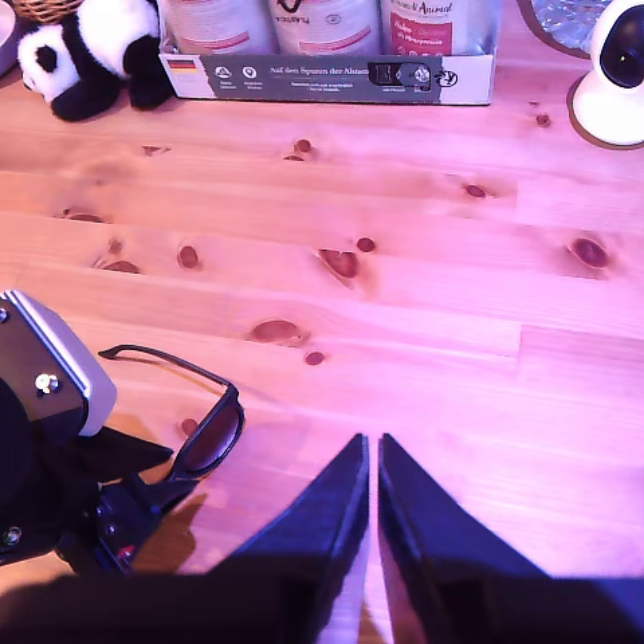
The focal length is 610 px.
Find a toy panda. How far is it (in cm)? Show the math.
Pixel: (78, 61)
Endpoints: (23, 72), (158, 47)
Span in pixels = √((158 - 23)² + (72 - 47)²) = 137 px
Physical span ≈ 13.5 cm
Depth = focal length × physical span / span in pixels = 610 × 13.5 / 137 = 60.1 cm
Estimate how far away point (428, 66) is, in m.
0.54
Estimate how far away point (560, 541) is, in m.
0.38
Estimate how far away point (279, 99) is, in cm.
59.0
